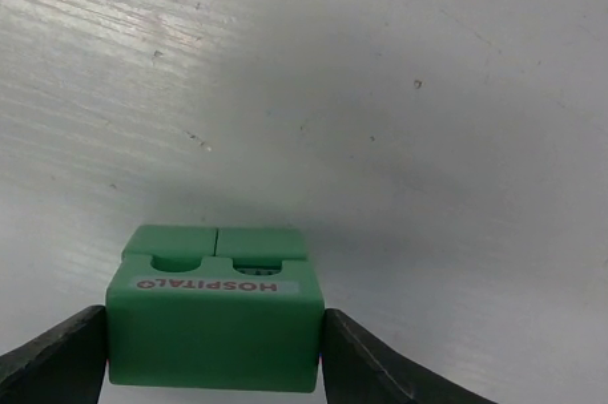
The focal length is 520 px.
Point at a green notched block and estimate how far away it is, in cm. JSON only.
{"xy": [213, 307], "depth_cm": 13.9}
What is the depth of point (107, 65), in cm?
17.6
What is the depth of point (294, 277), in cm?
15.2
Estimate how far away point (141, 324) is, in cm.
14.1
